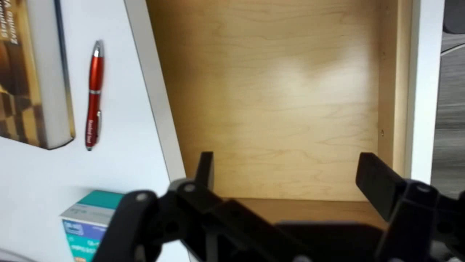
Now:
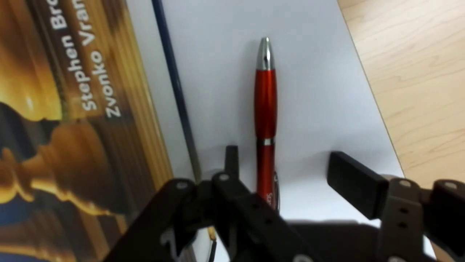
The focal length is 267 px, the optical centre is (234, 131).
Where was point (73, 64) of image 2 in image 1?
[1, 13]
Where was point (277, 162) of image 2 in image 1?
[102, 106]
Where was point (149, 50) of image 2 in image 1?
[42, 21]
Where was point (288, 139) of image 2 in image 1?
[108, 95]
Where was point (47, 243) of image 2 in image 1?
out of view
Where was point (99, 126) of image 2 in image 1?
[7, 46]
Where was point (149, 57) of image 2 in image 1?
[40, 24]
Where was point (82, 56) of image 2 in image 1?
[6, 11]
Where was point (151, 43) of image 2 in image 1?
[47, 18]
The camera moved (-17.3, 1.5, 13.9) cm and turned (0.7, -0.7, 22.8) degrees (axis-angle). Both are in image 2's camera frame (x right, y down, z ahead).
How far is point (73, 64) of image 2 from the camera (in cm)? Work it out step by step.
In image 1: (1, 13)
Lens distortion: small
Without the rotation = (1, 13) rotated by (-0.7, 0.7, -22.8) degrees = (-19, 115)
Parallax in x = -19 - 73 = -92 px
Pixels from centre = -19 - 234 = -253 px
Depth = (focal length * move right - pixels from centre * move ahead) / parallax = (267 * (-17.3) - (-253) * 13.9) / (-92) = (-4619.1 - (-3516.7)) / (-92) = -1102.4 / (-92) = 12.0 cm
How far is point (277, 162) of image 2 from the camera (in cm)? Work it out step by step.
In image 1: (102, 106)
Lens distortion: small
Without the rotation = (102, 106) rotated by (-0.7, 0.7, -22.8) degrees = (107, 161)
Parallax in x = 107 - 277 = -170 px
Pixels from centre = 107 - 234 = -127 px
Depth = (focal length * move right - pixels from centre * move ahead) / parallax = (267 * (-17.3) - (-127) * 13.9) / (-170) = (-4619.1 - (-1765.3)) / (-170) = -2853.8 / (-170) = 16.8 cm
